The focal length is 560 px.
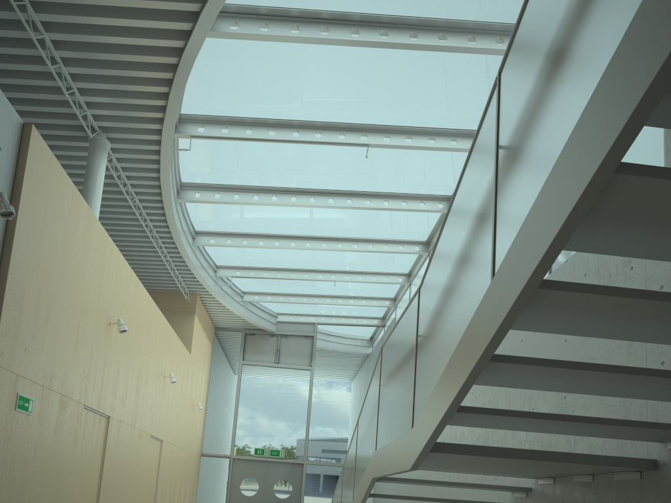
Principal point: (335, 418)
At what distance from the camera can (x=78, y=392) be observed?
6.11 m

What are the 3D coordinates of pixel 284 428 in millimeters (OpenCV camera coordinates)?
(-1408, 272, 15238)

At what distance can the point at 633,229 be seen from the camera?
6.18 feet

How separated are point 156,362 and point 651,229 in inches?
336

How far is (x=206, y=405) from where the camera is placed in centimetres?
1498

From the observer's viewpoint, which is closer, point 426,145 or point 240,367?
point 426,145

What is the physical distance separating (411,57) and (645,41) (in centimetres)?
563

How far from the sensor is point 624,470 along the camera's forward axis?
373 cm

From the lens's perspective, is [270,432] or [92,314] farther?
[270,432]

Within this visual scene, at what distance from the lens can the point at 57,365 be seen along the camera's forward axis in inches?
217

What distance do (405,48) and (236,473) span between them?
11241mm

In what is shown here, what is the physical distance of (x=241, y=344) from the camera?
15.4 metres

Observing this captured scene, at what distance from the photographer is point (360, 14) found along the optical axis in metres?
5.51

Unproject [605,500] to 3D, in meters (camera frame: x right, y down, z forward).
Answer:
(1.98, 0.61, 4.08)

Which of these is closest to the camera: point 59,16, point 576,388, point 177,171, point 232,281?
point 576,388

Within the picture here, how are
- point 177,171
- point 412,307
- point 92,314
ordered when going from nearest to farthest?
point 412,307 < point 92,314 < point 177,171

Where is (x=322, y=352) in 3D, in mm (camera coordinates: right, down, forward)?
(-377, -1854, 15628)

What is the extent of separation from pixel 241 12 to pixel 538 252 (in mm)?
5250

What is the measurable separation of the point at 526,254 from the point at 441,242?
1422 millimetres

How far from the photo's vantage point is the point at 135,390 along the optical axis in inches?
326

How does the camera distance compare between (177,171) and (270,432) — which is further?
(270,432)

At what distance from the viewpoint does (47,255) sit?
5.12 meters

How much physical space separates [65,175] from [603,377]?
17.0 feet
